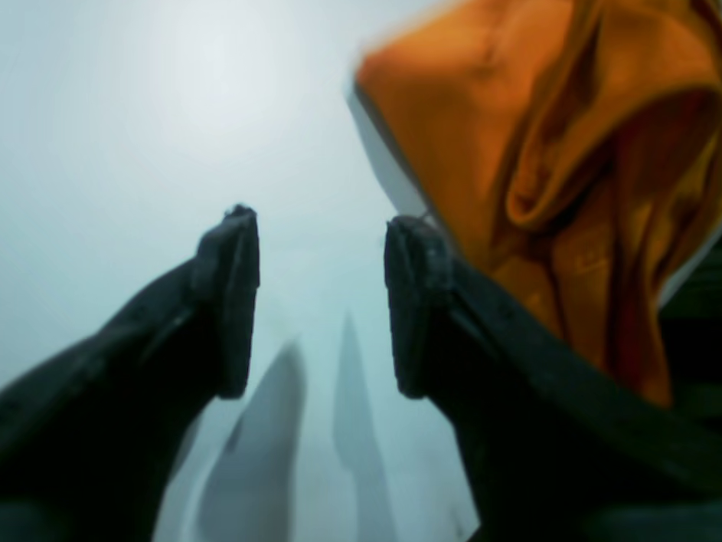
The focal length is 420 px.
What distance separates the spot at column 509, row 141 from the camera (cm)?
19.9 centimeters
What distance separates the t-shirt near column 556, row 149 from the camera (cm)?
20.1 centimeters
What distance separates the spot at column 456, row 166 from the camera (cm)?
19.6 centimeters
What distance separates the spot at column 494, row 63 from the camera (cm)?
19.4 centimeters
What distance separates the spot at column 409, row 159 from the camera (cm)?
19.6 centimeters
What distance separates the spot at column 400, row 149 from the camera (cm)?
19.6 centimeters
